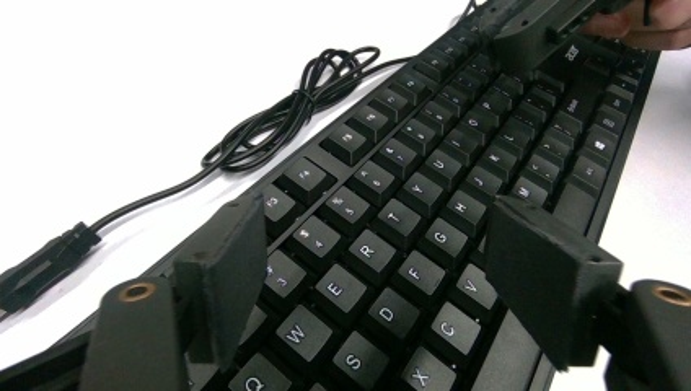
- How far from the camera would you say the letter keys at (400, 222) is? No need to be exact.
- about 140 millimetres
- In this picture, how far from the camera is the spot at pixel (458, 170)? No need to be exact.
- about 161 millimetres
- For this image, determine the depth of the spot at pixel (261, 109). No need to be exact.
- about 200 millimetres
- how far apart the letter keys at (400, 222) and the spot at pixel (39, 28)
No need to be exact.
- about 258 millimetres
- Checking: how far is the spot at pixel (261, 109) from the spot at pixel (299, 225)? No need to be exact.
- about 93 millimetres
